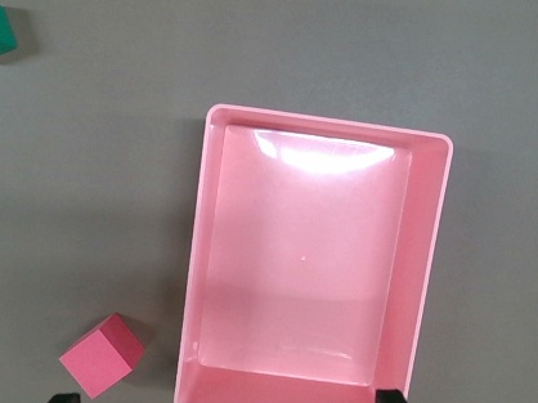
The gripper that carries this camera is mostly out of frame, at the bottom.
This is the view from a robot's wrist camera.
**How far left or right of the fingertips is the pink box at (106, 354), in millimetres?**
Left: 159 millimetres

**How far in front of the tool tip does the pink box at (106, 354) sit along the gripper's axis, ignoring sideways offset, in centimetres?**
Around 37.8 centimetres

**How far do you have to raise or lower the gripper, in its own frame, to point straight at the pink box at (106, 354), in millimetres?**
Down: 137 millimetres

